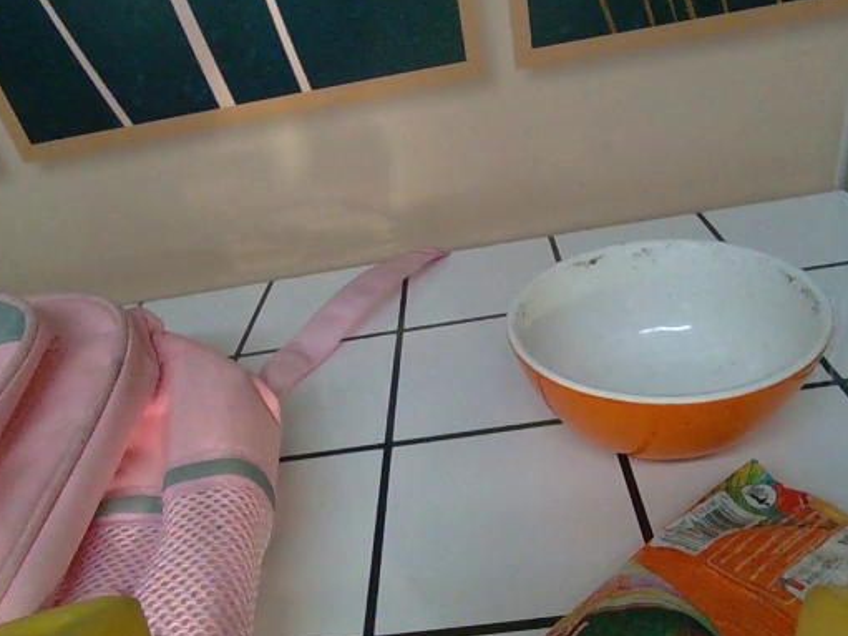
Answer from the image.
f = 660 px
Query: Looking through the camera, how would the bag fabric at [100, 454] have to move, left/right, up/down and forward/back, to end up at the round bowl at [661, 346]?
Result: 8.8 in right, 1.7 in up, 1.8 in forward
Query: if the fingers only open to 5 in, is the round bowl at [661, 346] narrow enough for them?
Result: yes
